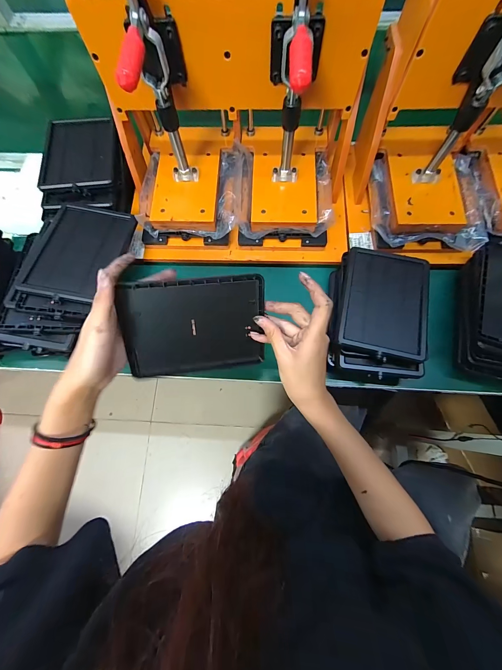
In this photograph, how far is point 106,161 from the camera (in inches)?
17.85

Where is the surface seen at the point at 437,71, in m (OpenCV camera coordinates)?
(0.226, -0.319, 0.329)

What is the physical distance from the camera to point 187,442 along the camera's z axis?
1.110 m

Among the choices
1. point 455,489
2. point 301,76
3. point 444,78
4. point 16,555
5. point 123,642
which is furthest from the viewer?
point 455,489

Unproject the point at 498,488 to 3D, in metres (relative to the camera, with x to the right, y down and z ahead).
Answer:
(0.760, 0.472, 0.836)

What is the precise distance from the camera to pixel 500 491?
2.731 feet

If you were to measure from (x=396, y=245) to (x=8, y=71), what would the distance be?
5.240 feet

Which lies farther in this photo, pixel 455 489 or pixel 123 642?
pixel 455 489

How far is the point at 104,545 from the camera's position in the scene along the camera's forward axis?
0.948 ft

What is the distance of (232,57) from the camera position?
0.323 meters

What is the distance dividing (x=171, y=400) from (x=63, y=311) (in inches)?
33.75

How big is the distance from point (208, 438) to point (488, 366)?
0.978 m

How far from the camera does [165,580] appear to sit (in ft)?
0.669

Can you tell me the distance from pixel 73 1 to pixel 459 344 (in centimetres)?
62.2

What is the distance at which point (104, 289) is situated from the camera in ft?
0.859

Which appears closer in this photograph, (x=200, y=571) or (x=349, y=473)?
(x=200, y=571)

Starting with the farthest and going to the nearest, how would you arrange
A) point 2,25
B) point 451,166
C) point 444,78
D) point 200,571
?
point 2,25 → point 451,166 → point 444,78 → point 200,571

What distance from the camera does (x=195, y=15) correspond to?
0.291m

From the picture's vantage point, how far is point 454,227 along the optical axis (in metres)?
0.421

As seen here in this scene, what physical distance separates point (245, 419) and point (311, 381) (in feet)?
2.853

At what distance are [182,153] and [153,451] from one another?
1.055 m

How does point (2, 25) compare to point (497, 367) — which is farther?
point (2, 25)

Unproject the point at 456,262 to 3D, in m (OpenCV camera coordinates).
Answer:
(0.330, -0.116, 0.437)
